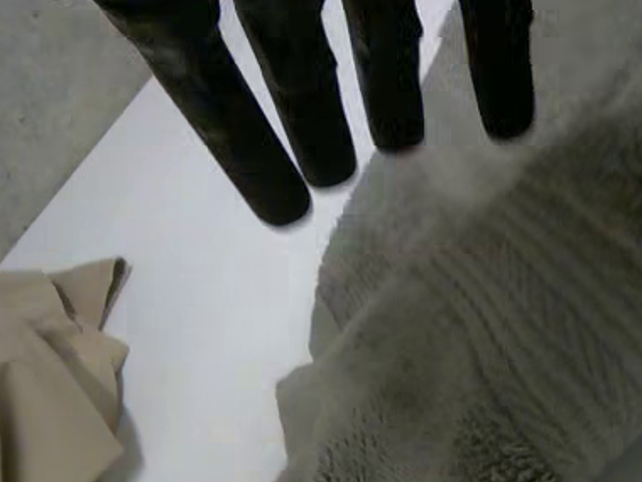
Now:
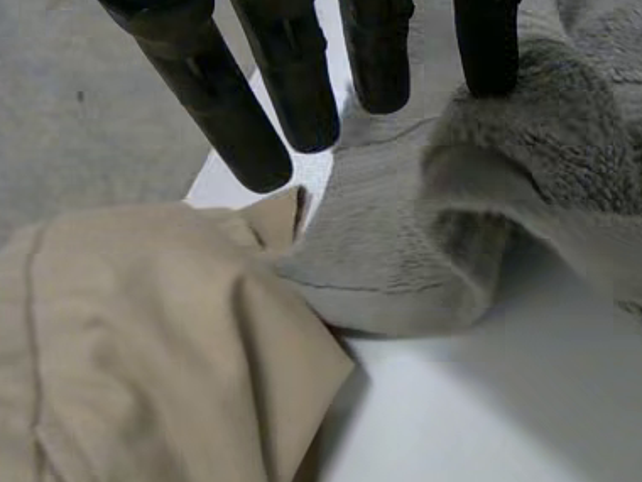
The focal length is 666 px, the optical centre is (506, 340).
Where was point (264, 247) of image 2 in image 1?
[72, 315]
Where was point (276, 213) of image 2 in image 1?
[90, 282]
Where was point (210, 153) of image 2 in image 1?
[53, 197]
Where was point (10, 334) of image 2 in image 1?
out of view
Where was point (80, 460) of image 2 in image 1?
out of view
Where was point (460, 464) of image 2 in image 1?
out of view
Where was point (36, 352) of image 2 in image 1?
out of view
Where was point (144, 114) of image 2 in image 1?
out of view
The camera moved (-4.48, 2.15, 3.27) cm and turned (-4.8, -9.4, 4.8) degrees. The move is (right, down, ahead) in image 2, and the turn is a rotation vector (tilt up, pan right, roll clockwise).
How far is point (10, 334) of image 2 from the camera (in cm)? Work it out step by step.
Match in image 1: out of view, so can't triangulate
Estimated depth ≈ 19.8 cm
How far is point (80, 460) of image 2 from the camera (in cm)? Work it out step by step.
Match in image 1: out of view, so can't triangulate
Estimated depth ≈ 18.4 cm
